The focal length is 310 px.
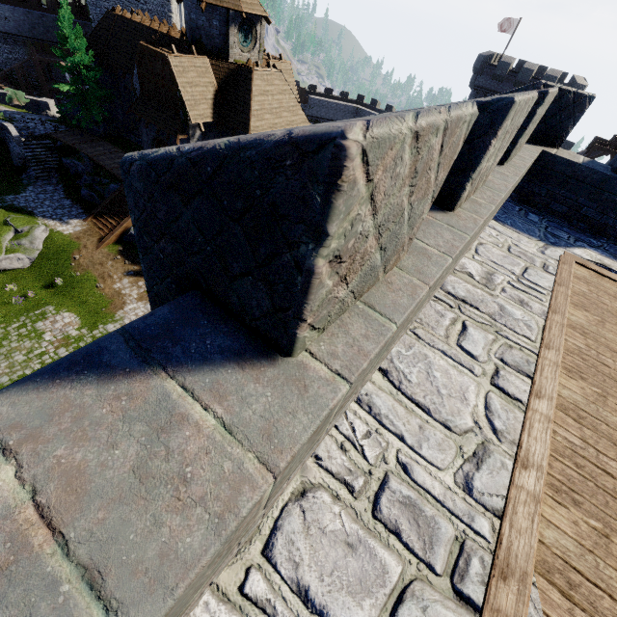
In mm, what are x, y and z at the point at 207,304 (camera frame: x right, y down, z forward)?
(-520, -22, 1594)

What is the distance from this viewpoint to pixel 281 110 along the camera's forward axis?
2347 cm

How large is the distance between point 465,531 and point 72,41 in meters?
37.8

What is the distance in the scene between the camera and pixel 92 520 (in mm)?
916

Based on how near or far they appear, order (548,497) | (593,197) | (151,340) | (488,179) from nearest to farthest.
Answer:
(151,340), (548,497), (488,179), (593,197)

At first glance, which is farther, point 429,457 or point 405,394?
point 405,394

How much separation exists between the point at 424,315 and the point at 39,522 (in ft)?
11.0

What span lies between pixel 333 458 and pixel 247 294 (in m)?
1.46

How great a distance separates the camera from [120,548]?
0.89 m

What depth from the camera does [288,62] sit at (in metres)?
26.9

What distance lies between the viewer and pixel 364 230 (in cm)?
124

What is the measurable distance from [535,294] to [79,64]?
3749cm

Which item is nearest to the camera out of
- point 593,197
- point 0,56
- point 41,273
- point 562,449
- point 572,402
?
point 562,449

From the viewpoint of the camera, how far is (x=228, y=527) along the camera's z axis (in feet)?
3.18

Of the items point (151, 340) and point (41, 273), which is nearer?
point (151, 340)

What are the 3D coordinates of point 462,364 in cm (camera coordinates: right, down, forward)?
(153, 56, 306)

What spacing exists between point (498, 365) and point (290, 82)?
31925 mm

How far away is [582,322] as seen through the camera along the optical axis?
402 cm

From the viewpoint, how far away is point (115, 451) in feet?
3.44

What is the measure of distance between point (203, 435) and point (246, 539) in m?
1.00

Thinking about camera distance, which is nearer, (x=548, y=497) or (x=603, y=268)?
(x=548, y=497)

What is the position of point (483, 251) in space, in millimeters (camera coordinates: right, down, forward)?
(2756, -904, 4859)

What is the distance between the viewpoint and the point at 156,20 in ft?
90.4
